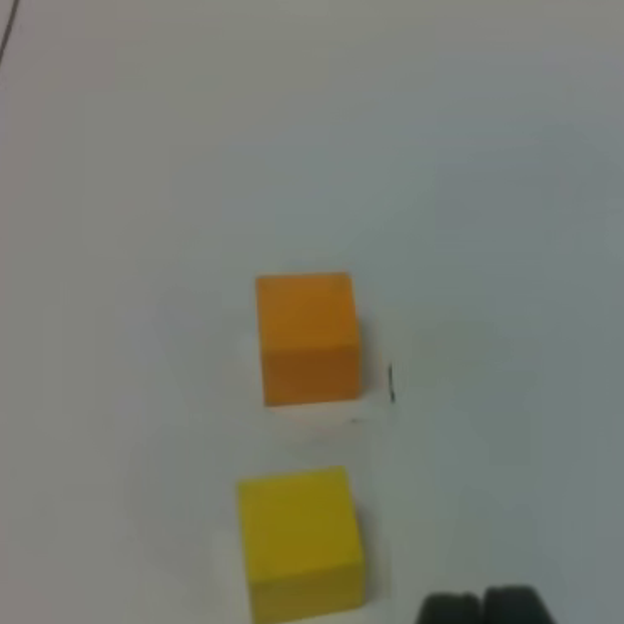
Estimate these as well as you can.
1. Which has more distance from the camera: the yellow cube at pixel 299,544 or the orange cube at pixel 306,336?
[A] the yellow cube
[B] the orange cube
B
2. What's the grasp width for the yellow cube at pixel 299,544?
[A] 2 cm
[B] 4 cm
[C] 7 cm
B
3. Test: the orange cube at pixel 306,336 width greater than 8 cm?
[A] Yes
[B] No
B
